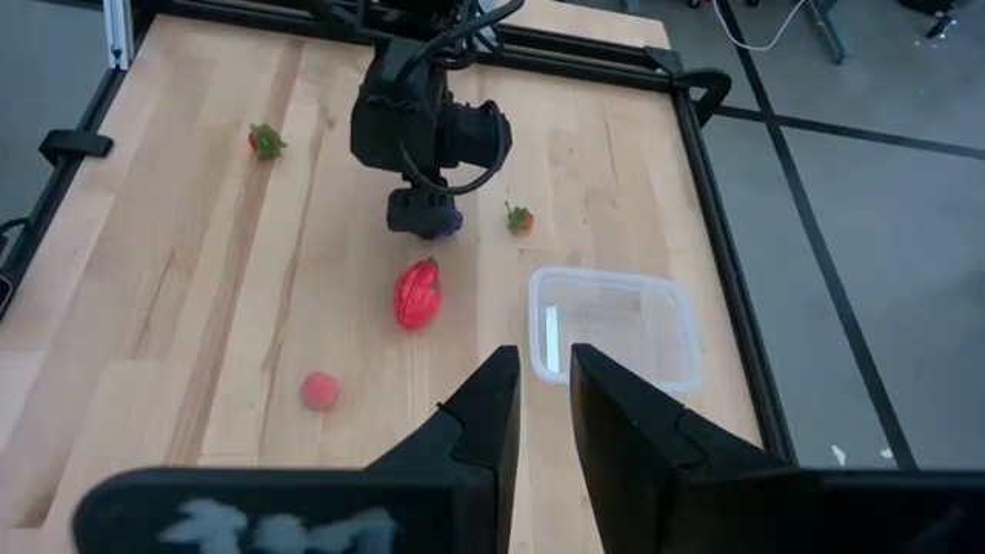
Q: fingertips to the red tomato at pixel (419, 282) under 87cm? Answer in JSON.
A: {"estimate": true}
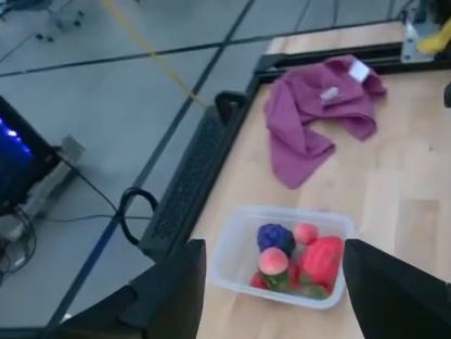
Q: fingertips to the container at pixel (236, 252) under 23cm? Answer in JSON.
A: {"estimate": false}
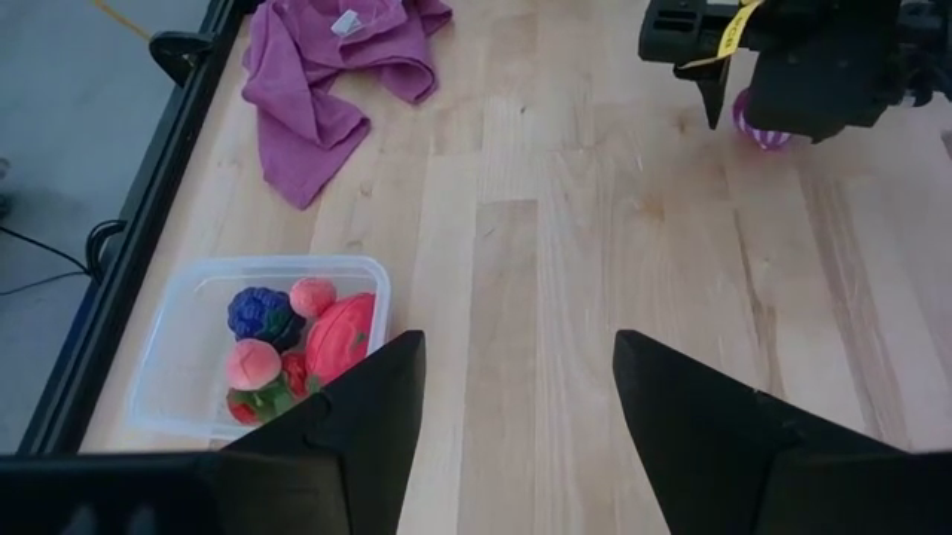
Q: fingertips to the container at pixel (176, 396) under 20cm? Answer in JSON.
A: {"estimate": false}
